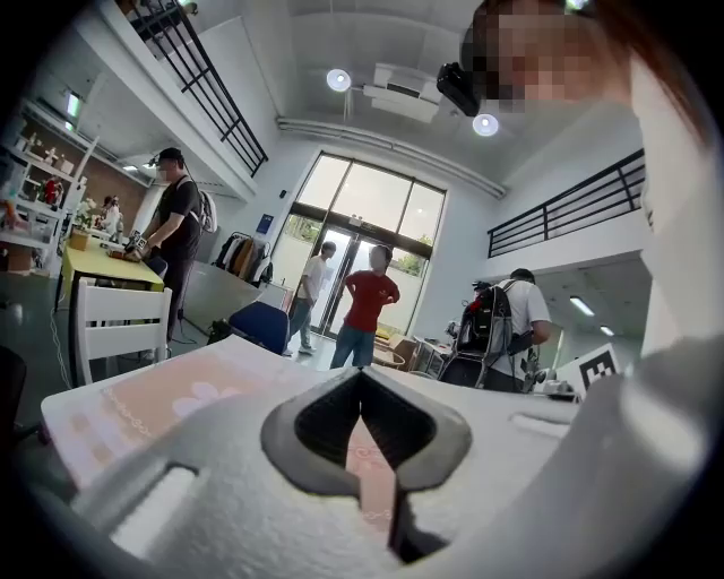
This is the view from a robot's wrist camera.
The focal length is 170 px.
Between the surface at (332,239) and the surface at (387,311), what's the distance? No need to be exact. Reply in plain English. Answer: Straight-line distance, the surface at (332,239) to the surface at (387,311): 2.1 metres.
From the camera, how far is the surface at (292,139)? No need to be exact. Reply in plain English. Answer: Relative to the camera, the surface at (292,139) sits at a depth of 3.7 metres.
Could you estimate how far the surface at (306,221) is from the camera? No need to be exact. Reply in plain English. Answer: Seen from the camera, the surface at (306,221) lies at a depth of 3.9 metres.
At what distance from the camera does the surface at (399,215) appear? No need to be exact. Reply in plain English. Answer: In camera coordinates, the surface at (399,215) has a depth of 4.0 metres.
